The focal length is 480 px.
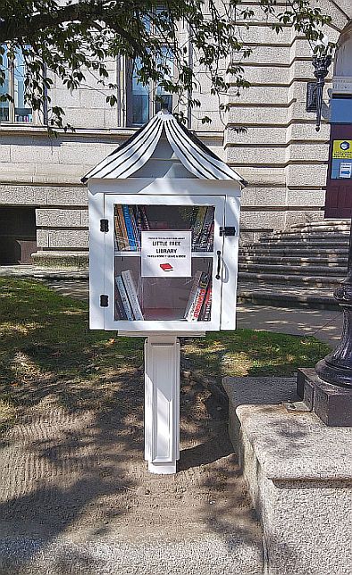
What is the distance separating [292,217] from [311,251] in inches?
102

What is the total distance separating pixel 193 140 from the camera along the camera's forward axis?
2730 mm

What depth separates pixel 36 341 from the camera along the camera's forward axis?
17.5 ft

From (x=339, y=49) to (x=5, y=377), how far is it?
11.6m

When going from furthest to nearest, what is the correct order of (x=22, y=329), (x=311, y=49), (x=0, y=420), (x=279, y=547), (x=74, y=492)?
(x=311, y=49), (x=22, y=329), (x=0, y=420), (x=74, y=492), (x=279, y=547)

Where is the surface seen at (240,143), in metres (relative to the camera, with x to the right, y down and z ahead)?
(1.58, -3.52, 11.80)

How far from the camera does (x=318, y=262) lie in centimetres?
924

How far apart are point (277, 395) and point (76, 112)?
33.7ft

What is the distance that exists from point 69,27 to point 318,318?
5045 millimetres

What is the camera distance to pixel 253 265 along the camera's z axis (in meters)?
10.2

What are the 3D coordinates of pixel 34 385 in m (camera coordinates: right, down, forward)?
(-1.24, 0.86, 4.24)

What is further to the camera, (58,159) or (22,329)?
(58,159)

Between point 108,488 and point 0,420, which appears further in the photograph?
point 0,420

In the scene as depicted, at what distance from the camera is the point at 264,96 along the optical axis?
460 inches

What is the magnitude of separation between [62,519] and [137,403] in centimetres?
142

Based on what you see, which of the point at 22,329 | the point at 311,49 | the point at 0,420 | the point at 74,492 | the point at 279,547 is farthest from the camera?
the point at 311,49

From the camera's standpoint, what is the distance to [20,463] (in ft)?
10.5

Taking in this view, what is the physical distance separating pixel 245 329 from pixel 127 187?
4.01m

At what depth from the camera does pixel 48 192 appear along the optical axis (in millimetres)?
11898

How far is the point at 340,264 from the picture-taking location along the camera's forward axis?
8945 millimetres

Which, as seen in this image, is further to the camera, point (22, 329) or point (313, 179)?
point (313, 179)

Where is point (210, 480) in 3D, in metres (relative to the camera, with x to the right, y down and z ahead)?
(0.22, 1.23, 3.07)

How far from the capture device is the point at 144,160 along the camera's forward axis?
2.60 metres
